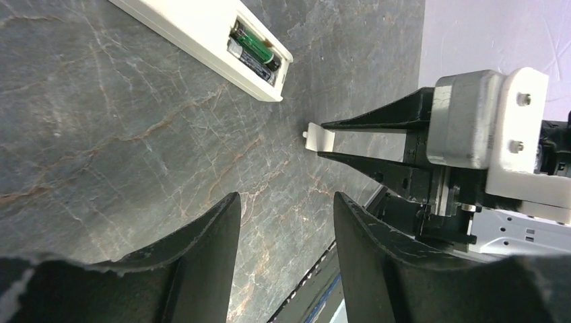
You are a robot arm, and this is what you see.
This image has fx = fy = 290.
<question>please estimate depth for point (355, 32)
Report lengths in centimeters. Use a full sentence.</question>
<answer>Point (355, 32) has a depth from the camera of 33.3 cm.</answer>
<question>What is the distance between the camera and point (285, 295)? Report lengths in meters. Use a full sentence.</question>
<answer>In camera coordinates, point (285, 295) has a depth of 0.290 m.</answer>
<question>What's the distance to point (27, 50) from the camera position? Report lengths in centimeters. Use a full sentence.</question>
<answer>Point (27, 50) sits 10.3 cm from the camera.</answer>
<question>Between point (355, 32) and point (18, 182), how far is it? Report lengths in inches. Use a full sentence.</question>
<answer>The real-world distance between point (18, 182) and point (355, 32) is approximately 12.9 in.</answer>
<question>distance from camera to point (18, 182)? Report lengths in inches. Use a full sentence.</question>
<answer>Seen from the camera, point (18, 182) lies at a depth of 4.2 in.</answer>
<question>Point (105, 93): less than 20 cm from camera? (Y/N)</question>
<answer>Y.</answer>
